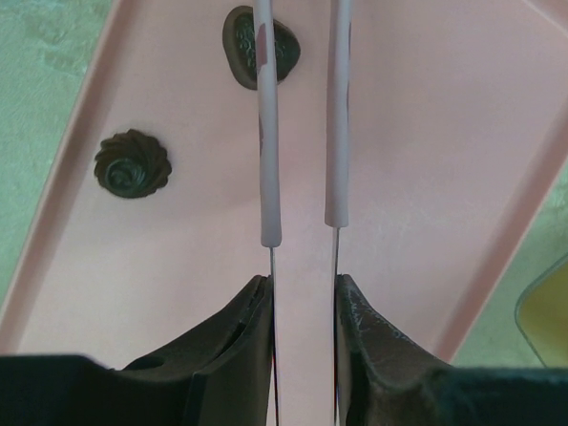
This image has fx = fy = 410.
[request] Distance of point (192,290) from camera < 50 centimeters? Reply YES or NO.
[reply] YES
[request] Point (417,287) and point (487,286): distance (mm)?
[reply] 40 millimeters
